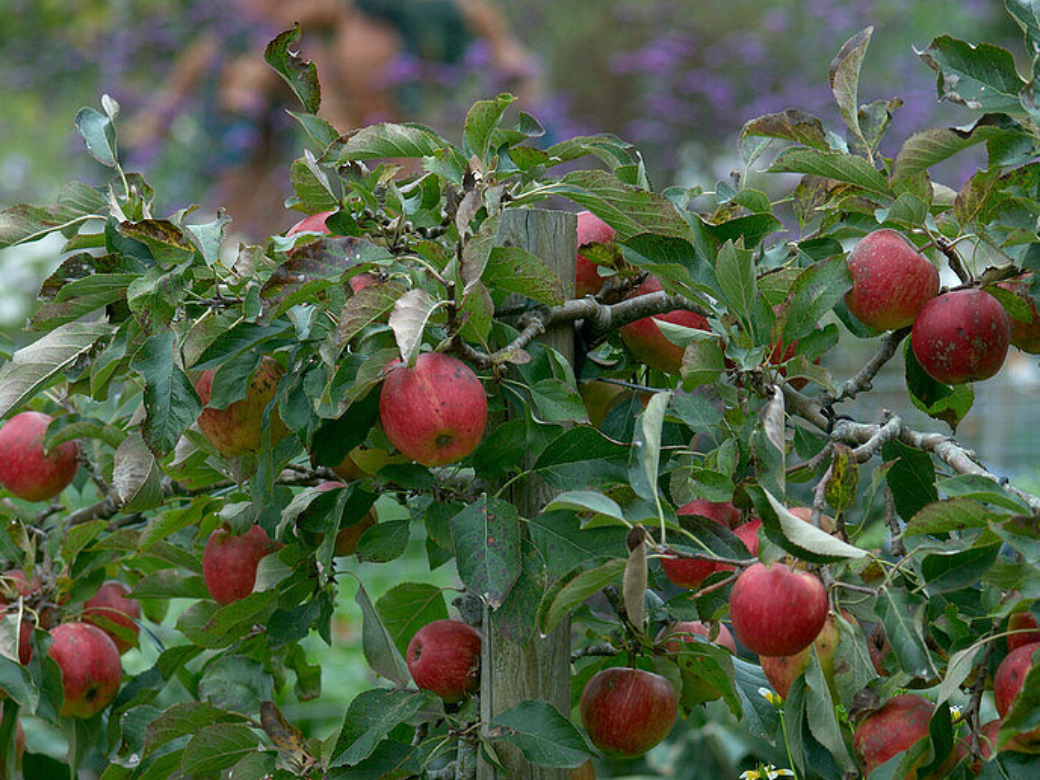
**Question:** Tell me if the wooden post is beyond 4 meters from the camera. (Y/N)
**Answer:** N

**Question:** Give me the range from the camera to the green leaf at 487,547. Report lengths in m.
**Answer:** 1.47 meters

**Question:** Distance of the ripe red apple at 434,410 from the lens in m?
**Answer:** 1.43 meters

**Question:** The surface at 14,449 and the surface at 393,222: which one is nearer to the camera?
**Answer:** the surface at 393,222

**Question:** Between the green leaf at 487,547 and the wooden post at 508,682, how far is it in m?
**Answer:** 0.15 meters

